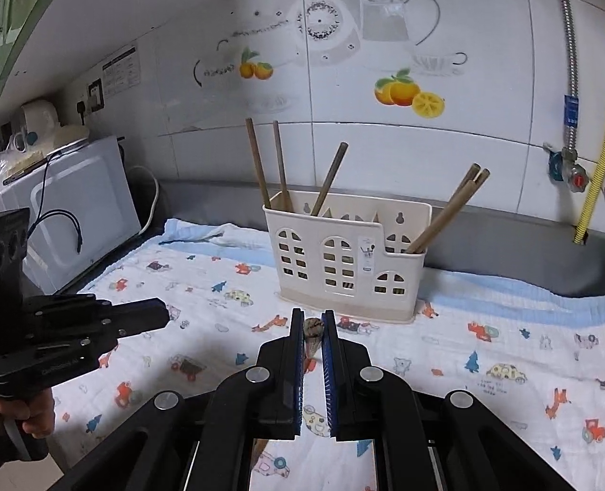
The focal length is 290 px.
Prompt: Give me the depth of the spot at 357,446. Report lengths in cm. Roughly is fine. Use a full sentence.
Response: From where the picture was taken, the spot at 357,446 is about 22 centimetres away.

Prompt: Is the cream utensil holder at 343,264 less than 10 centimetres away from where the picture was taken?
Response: No.

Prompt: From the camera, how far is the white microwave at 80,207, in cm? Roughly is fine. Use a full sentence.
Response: In this image, the depth of the white microwave at 80,207 is roughly 47 centimetres.

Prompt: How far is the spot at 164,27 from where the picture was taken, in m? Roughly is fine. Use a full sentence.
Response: From where the picture was taken, the spot at 164,27 is about 0.42 metres away.

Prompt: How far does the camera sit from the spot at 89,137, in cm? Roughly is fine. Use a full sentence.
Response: The camera sees the spot at 89,137 at a depth of 69 centimetres.

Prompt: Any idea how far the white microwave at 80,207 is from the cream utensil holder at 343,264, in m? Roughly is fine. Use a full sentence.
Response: The distance separating the white microwave at 80,207 and the cream utensil holder at 343,264 is roughly 0.52 metres.

